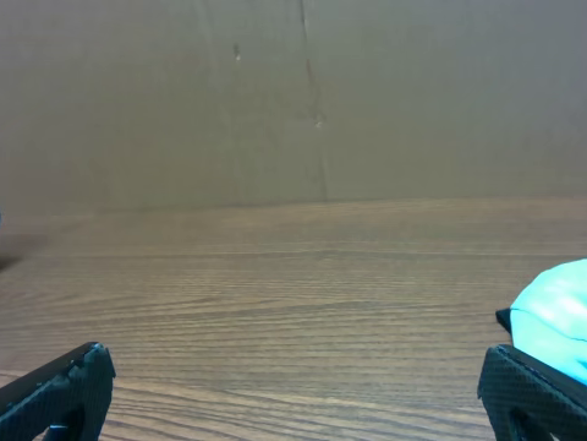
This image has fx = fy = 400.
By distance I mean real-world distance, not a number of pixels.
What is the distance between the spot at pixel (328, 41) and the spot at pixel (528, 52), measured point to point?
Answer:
Roughly 25.3 cm.
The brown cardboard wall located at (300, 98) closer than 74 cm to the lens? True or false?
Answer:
True
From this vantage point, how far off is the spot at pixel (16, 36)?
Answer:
61.0 cm from the camera.
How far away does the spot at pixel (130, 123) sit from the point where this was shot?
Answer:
I'd estimate 64.5 cm.
